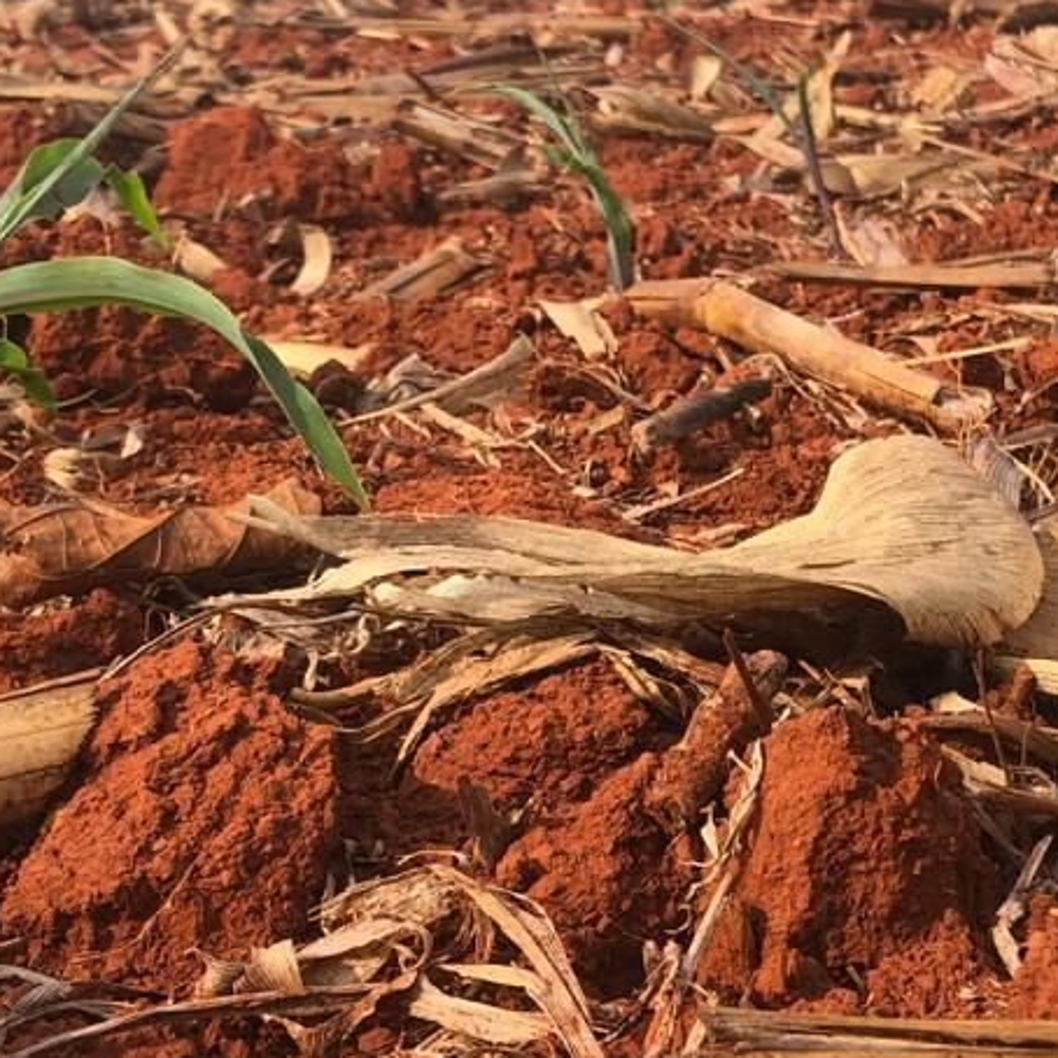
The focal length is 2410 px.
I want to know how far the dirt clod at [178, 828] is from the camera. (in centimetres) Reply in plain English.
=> Along the camera's viewing axis, the dirt clod at [178, 828] is 49.6 cm out.
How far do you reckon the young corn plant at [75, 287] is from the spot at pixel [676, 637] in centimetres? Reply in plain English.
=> distance from the young corn plant at [75, 287] to the spot at pixel [676, 637] is roughly 17.1 cm
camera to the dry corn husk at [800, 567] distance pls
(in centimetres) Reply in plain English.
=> From where the picture was taken, the dry corn husk at [800, 567] is about 54.5 cm away.
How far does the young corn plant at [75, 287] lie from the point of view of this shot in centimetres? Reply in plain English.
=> Looking through the camera, the young corn plant at [75, 287] is about 58.3 cm away.
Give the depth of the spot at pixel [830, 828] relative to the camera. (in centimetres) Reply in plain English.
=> The spot at pixel [830, 828] has a depth from the camera of 47.9 cm.
